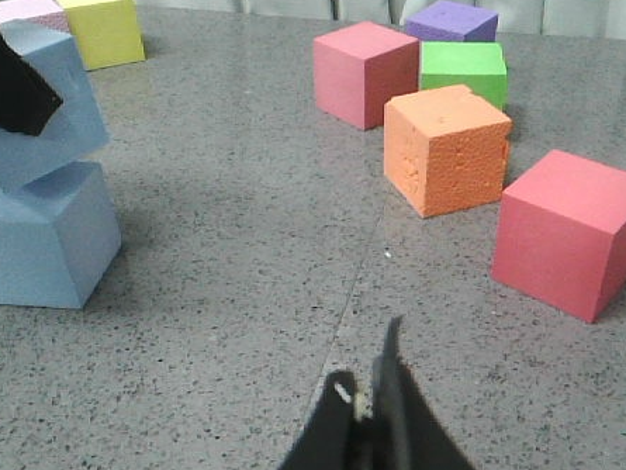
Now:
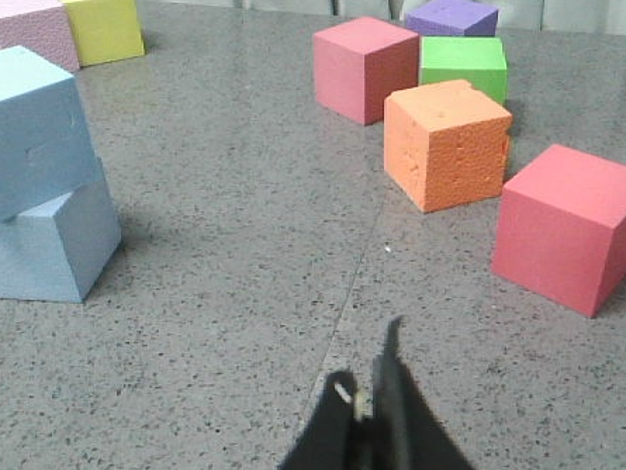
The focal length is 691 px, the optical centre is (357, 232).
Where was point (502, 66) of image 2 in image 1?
[502, 71]
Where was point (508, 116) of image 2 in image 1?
[508, 121]
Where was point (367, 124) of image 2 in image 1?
[367, 129]
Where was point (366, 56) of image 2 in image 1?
[366, 62]
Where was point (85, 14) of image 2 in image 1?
[85, 19]
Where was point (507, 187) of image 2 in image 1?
[506, 193]
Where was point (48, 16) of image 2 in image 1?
[49, 21]
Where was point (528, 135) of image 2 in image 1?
[528, 140]
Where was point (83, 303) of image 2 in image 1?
[83, 309]
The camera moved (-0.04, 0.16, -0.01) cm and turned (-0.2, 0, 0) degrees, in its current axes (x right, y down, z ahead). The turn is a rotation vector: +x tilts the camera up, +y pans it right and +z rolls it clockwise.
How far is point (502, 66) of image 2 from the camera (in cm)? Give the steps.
Same point in image 1: (502, 71)
Lens distortion: small
With the camera's turn undone = (502, 71) rotated by (0.2, 0, 0) degrees = (502, 68)
Shift in y = 68 - 66 = 2 px, too small to triangulate
Estimated depth ~ 49.6 cm
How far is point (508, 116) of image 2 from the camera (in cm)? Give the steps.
Same point in image 1: (508, 121)
Lens distortion: small
With the camera's turn undone = (508, 121) rotated by (0.2, 0, 0) degrees = (508, 119)
Shift in y = 119 - 116 = 3 px, too small to triangulate
Estimated depth ~ 43.3 cm
